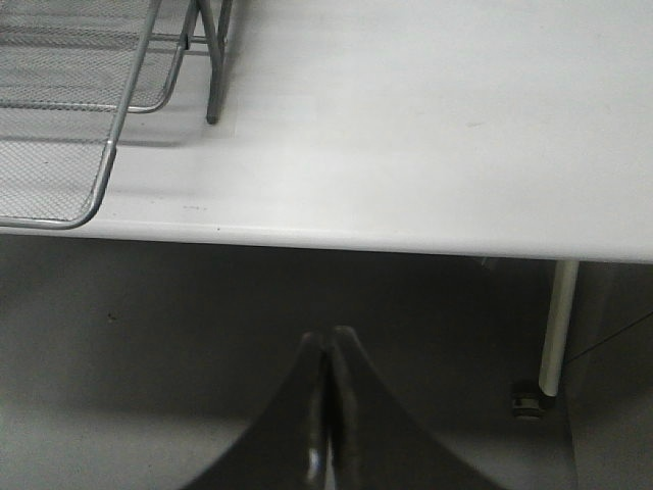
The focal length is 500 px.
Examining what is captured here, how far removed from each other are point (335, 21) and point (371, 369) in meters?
0.506

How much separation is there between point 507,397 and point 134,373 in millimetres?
780

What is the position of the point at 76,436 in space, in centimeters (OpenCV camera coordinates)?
(-50.7, 41.6, 103.9)

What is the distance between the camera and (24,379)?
109.3cm

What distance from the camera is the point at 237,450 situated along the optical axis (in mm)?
69

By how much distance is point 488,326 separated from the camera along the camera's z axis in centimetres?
107.3

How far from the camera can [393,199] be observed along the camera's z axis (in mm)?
433

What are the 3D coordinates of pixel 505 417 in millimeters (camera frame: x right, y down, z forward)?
(359, 362, 998)

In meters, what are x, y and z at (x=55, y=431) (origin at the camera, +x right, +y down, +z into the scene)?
(-0.551, 0.408, 1.044)

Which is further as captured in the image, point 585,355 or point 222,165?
point 585,355

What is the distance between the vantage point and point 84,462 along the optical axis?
3.336 ft

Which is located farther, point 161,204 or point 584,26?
point 584,26

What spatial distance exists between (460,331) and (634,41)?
2.255 feet

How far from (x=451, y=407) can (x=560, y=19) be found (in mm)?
754

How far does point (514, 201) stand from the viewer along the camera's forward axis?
0.430 metres

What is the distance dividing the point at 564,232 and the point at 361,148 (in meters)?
0.185

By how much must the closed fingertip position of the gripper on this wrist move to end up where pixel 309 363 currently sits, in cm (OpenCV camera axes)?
(-0.6, -0.7, -2.2)

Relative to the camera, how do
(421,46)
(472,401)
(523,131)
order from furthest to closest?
(472,401), (421,46), (523,131)

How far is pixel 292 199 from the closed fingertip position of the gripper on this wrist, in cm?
32.5

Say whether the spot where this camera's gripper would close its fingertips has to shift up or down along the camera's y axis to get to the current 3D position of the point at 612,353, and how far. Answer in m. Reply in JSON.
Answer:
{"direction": "down", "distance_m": 0.139}

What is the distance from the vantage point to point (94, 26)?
518 mm

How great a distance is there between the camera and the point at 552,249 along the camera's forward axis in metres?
0.411

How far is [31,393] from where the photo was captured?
107.9 cm

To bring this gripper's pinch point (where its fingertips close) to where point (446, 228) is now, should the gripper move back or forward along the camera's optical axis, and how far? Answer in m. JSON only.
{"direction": "forward", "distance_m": 0.303}

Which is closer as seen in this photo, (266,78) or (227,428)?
(266,78)

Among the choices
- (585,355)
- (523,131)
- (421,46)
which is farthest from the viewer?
(585,355)

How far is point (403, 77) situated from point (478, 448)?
2.560 feet
